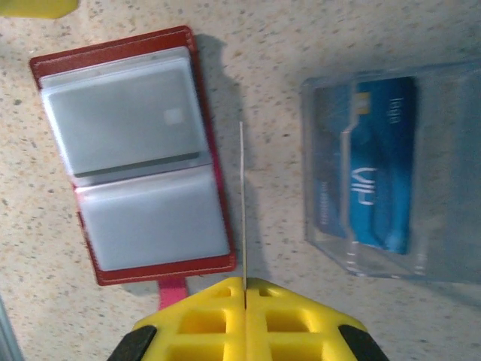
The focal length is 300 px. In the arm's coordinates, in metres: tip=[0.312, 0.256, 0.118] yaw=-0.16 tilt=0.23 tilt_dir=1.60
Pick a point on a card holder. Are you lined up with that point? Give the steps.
Card holder: at (124, 101)
Going straight down, the gripper lands at: (251, 198)
Gap right in the picture ≈ -0.077 m
Gap up in the picture ≈ 0.064 m
Picture right, in the arm's axes = (cos(yaw), sin(yaw)) = (cos(-0.16), sin(-0.16)) = (0.987, -0.159)
Picture up, in the arm's axes = (-sin(yaw), cos(yaw)) = (0.159, 0.987)
Move = gap right × picture right + gap up × picture up = -0.077 × (0.987, -0.159) + 0.064 × (0.159, 0.987) = (-0.066, 0.075) m
Target = tip + move = (0.312, 0.256) + (-0.066, 0.075) = (0.246, 0.331) m
Distance to move = √((-0.066)² + 0.075²) = 0.100 m
Lined up (within 0.02 m)? 0.100 ≥ 0.02, so no
